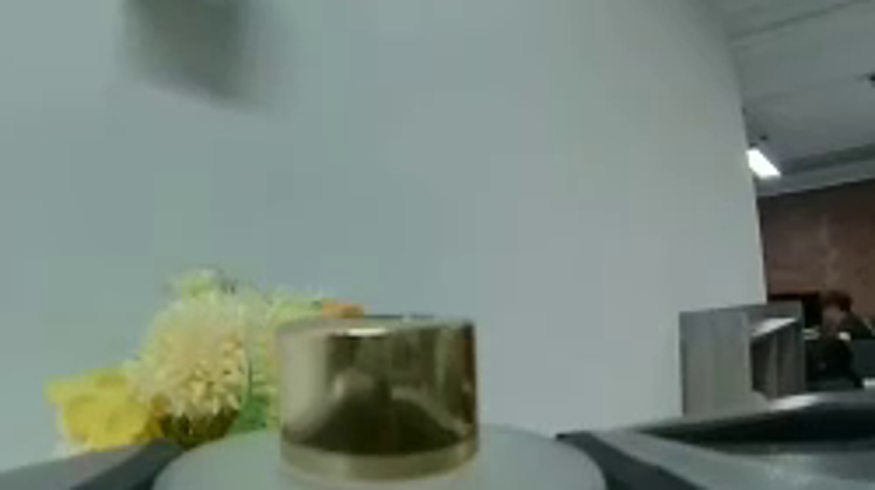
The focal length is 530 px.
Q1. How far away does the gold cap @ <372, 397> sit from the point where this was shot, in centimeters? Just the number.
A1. 8.6

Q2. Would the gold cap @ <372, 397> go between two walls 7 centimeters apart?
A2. Yes.

